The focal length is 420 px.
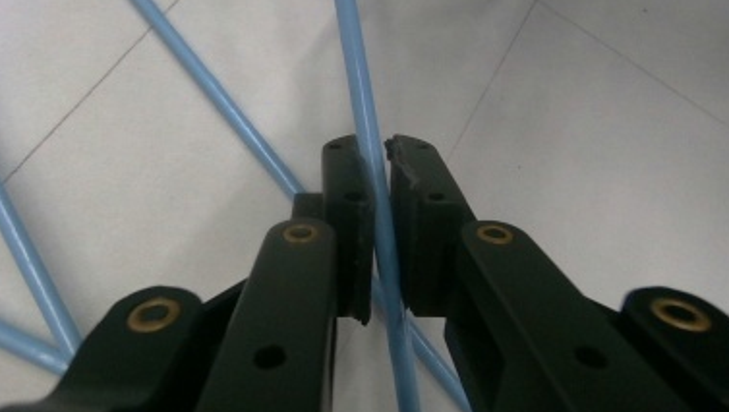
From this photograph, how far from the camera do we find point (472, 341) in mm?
71

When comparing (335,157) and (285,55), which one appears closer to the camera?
(335,157)

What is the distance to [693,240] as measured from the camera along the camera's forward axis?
139 millimetres

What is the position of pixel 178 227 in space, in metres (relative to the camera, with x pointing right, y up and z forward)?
(-0.048, -0.005, 0.105)

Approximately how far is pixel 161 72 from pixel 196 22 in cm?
1.9

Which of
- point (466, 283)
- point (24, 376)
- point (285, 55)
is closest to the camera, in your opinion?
point (466, 283)

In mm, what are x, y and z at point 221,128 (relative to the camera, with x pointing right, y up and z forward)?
(-40, 21, 115)

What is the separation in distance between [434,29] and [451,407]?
114 millimetres

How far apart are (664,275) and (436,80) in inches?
3.69

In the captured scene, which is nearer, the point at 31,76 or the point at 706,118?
the point at 31,76

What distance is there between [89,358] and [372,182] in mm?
58

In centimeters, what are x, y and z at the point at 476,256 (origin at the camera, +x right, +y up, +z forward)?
(1.8, -0.8, 6.7)

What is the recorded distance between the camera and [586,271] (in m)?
0.128

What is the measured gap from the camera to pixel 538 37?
147 mm

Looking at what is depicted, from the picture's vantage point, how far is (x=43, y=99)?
0.106 metres

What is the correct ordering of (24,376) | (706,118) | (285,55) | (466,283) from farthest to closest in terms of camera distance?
(706,118)
(285,55)
(24,376)
(466,283)

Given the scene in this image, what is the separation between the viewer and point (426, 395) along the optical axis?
0.355 ft

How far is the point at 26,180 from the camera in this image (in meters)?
0.100

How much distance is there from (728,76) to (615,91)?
0.165 feet

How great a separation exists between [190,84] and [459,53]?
0.277ft

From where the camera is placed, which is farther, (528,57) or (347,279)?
(528,57)

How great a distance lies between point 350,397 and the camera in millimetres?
104

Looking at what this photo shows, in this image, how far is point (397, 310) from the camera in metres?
0.088
